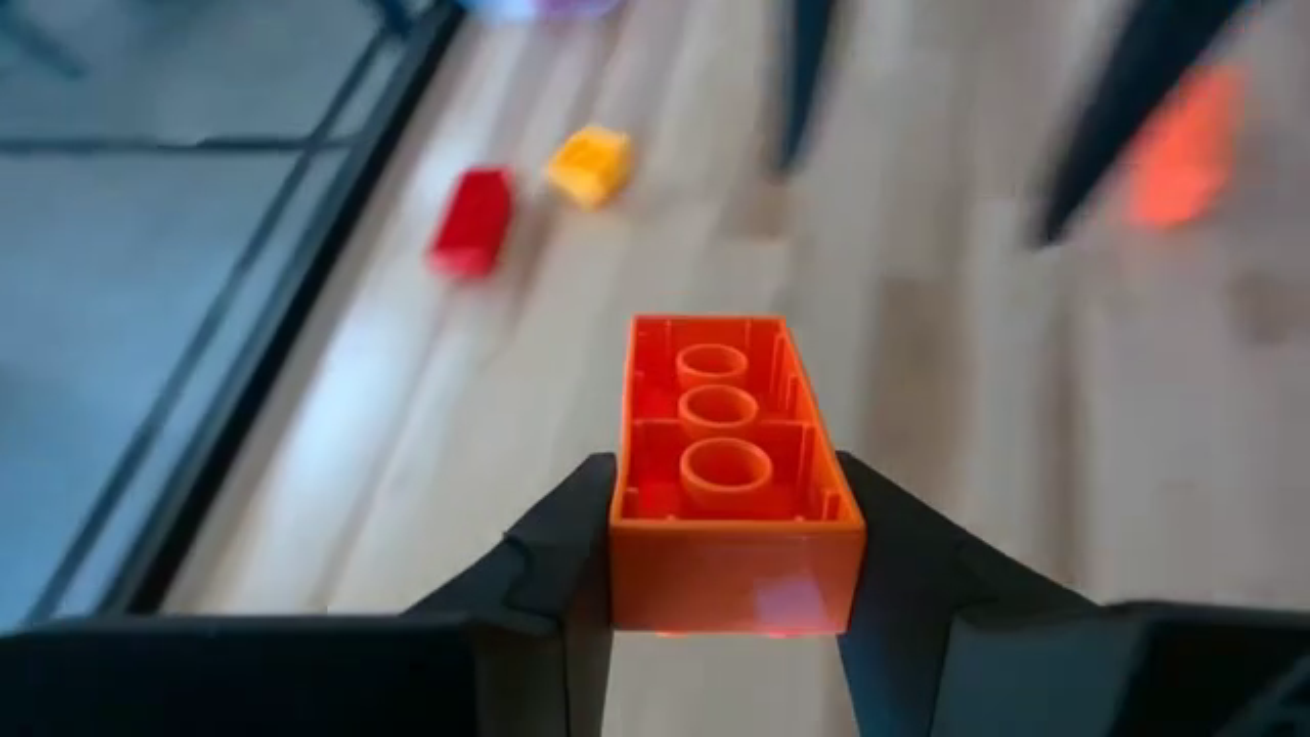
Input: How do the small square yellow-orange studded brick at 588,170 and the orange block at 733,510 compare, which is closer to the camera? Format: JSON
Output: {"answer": "orange block"}
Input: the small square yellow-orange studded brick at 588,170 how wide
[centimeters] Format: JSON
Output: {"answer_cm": 4.1}
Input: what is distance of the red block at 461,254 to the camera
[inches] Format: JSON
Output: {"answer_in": 14.3}
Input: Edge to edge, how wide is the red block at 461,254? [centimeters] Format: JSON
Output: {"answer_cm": 3.5}
